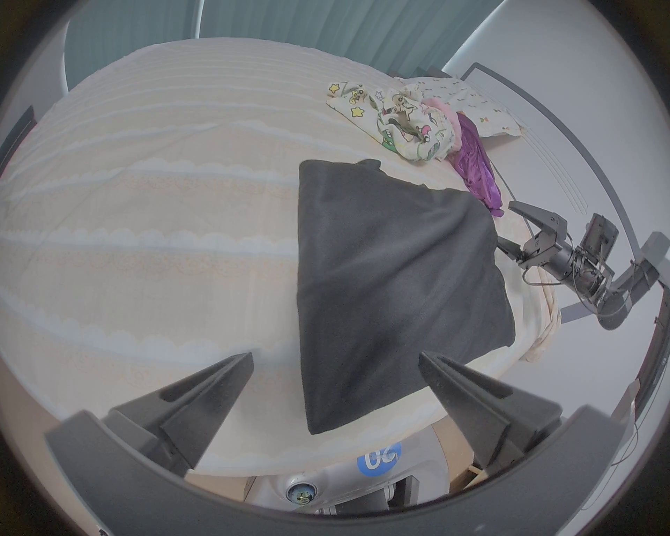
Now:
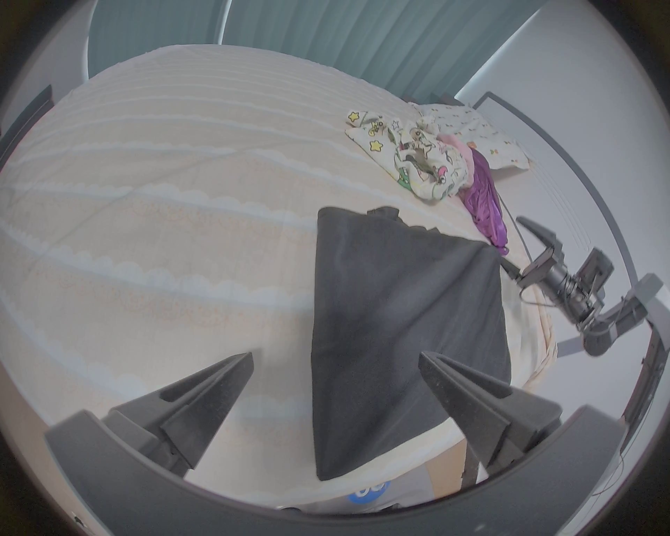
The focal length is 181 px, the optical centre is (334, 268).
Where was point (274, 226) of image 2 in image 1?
[257, 184]
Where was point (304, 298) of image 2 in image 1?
[289, 245]
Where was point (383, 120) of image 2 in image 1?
[363, 89]
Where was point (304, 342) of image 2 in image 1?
[290, 286]
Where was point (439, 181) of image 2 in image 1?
[423, 140]
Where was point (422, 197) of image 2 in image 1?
[407, 158]
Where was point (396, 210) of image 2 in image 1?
[377, 162]
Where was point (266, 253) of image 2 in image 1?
[250, 207]
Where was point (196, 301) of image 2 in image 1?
[183, 254]
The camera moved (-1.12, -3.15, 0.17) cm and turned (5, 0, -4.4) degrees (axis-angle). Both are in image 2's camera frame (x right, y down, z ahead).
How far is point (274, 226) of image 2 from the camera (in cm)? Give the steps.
Match in image 1: (257, 184)
Lens distortion: too large to triangulate
Estimated depth ≈ 15.2 cm
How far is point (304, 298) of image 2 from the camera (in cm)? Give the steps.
Match in image 1: (289, 245)
Lens distortion: small
With the camera's turn undone = (289, 245) rotated by (-5, 0, 4.4) degrees = (291, 258)
Parallax in y = 258 - 298 = -40 px
Pixels from centre = 258 - 268 = -10 px
Depth = (focal length × move down - pixels from centre × move ahead) / parallax = (181 × (-3.15) - (-10) × 0.17) / (-40) = (-570.15 - (-1.7)) / (-40) = -568.45 / (-40) = 14.2 cm
